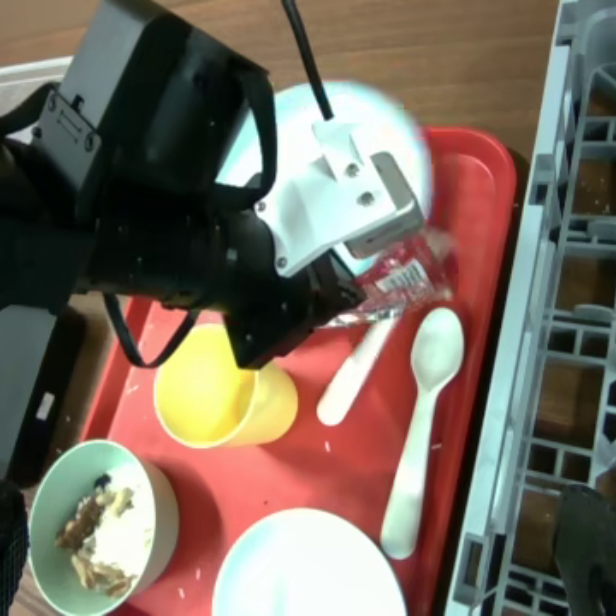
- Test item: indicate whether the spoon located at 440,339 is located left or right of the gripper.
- Right.
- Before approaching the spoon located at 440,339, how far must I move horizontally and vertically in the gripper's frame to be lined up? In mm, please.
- 97 millimeters to the right, 99 millimeters down.
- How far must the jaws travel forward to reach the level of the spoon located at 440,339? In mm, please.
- Around 251 millimeters.
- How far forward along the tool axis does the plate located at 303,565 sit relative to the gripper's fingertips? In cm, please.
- Around 18.4 centimeters.
